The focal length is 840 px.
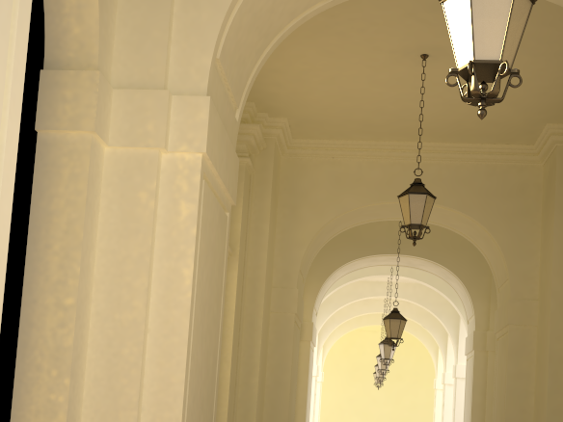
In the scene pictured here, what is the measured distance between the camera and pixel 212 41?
6.51 metres

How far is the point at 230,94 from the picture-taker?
24.2ft

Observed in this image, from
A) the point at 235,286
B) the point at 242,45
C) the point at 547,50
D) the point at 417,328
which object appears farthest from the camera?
the point at 417,328

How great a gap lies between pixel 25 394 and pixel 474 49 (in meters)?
3.56

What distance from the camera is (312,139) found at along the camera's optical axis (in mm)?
15012

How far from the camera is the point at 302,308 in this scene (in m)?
15.6

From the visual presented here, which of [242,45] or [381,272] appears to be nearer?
[242,45]

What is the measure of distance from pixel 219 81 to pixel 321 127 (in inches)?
304

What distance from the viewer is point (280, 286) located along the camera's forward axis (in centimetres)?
1463

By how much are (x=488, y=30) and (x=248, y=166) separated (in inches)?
360

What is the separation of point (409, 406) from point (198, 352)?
115ft

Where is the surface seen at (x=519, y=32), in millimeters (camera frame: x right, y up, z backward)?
(1227, 906, -4613)

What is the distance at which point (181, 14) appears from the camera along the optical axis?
21.6 feet

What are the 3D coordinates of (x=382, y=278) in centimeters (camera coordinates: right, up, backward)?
(328, -222, -2756)

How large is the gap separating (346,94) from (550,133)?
336 cm

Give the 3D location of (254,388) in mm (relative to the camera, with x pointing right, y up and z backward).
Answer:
(-436, -2824, -13234)

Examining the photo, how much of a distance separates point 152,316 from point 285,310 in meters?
8.56

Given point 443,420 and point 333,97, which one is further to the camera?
point 443,420

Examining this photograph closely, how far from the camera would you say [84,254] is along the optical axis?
19.2 feet

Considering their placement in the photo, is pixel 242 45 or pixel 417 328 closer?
pixel 242 45

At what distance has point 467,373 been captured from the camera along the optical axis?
19392 millimetres

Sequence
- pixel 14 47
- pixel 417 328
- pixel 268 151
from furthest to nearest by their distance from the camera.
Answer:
pixel 417 328, pixel 268 151, pixel 14 47

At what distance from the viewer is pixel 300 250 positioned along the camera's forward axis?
14.8 meters
